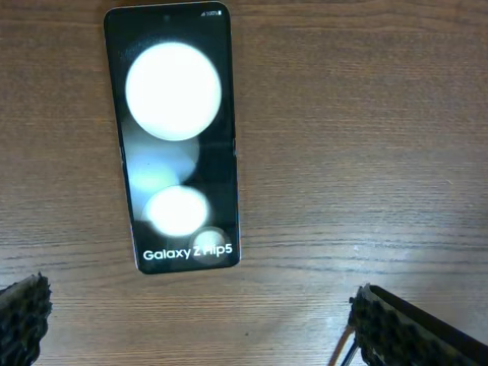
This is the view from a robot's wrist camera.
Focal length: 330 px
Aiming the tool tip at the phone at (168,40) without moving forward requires 2.2 centimeters to the left and 6.3 centimeters up.
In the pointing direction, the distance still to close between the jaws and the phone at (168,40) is 13.3 centimeters.
